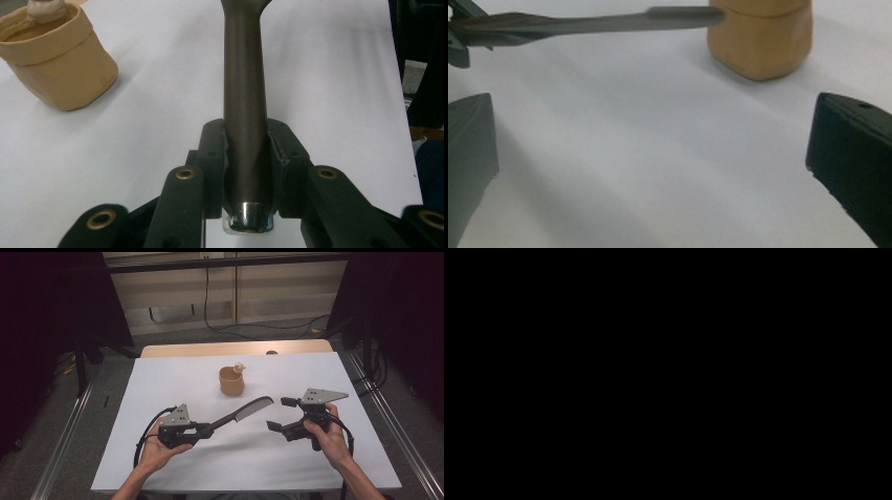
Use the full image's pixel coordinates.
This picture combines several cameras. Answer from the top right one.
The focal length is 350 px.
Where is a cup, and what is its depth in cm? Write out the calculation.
Position in the image: (761, 19)
Edges: (726, 16), (812, 16)
Apparent size = 812 - 726 = 86 px
Real size ~ 6.4 cm
Depth = focal length * real size / apparent size = 350 * 6.4 / 86 = 26.0 cm
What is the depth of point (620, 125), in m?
0.27
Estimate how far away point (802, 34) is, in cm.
26.3
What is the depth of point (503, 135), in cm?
28.1
